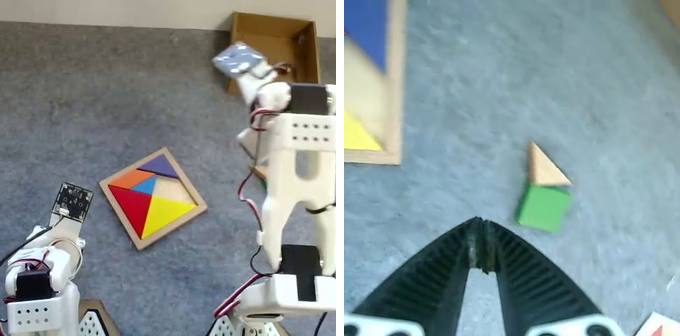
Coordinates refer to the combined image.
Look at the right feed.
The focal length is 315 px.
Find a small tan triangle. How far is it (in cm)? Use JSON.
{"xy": [546, 172], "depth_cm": 24.8}
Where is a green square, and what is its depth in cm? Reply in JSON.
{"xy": [544, 206], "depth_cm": 25.4}
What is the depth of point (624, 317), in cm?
29.9
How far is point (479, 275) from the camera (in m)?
0.270
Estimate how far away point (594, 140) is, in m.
0.256
